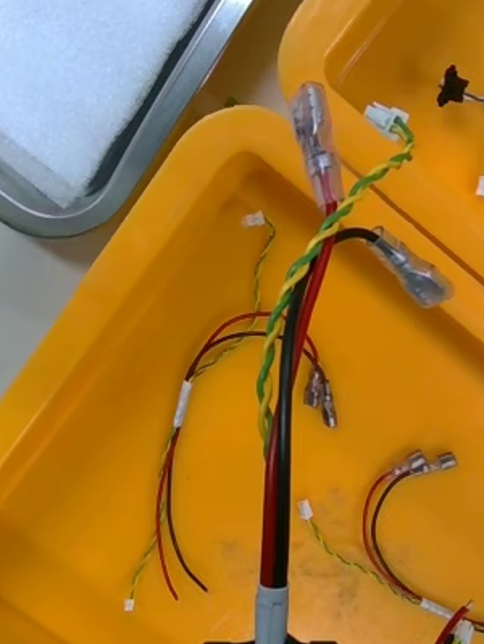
How much farther the point at (104, 488) is than the point at (234, 113) from the camera: 108mm.
How much farther the point at (237, 583) is than the point at (225, 84) from the camera: 48mm.
How much farther the point at (146, 606) is than the point at (452, 367) from the camera: 45mm.
Measured from the camera, the point at (362, 368) is 292mm away.
